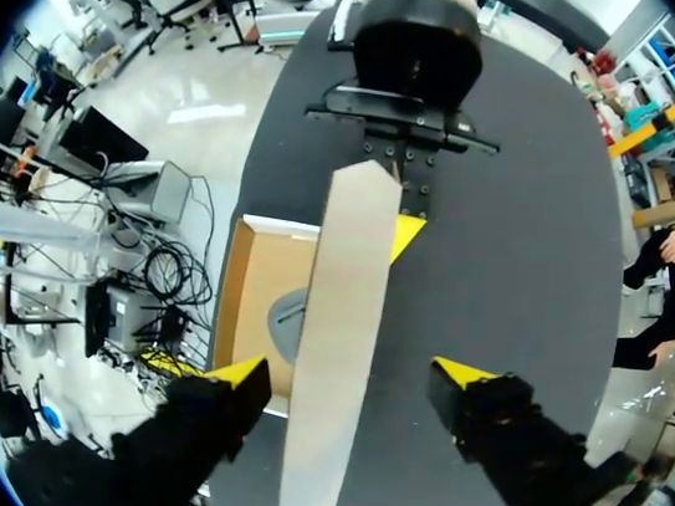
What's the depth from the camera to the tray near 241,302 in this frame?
28.4 cm
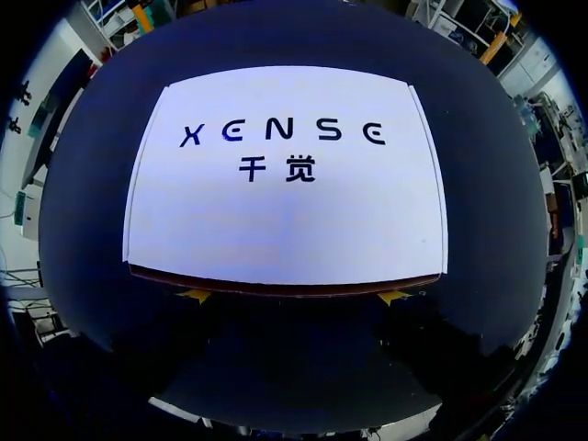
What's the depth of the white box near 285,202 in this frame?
8.6 cm
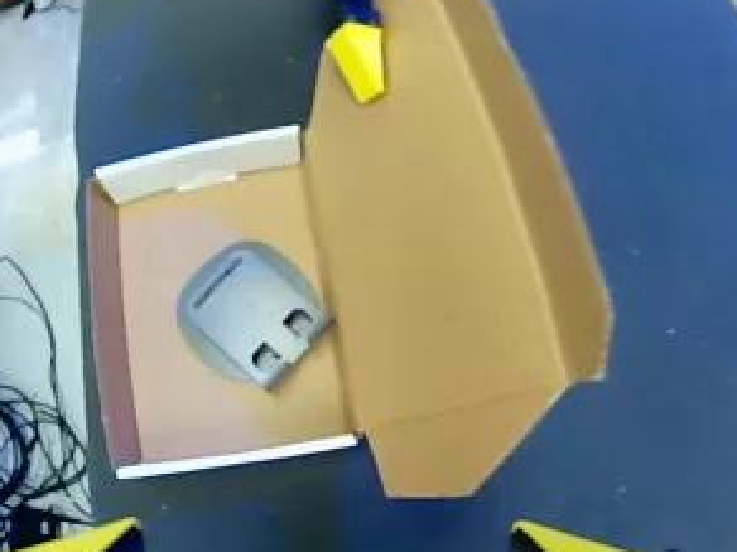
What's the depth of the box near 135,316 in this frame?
33.2 cm
